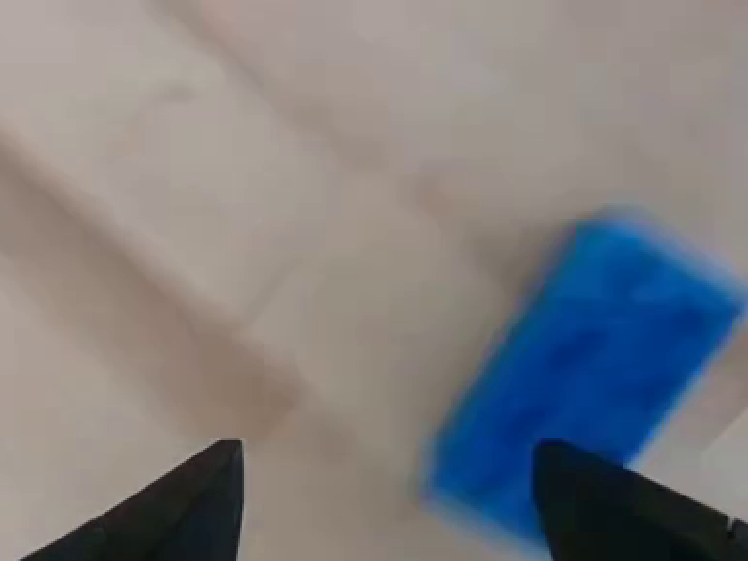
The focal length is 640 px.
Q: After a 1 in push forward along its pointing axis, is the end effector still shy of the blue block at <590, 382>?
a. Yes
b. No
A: b. No
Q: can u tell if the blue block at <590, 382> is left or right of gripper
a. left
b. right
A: b. right
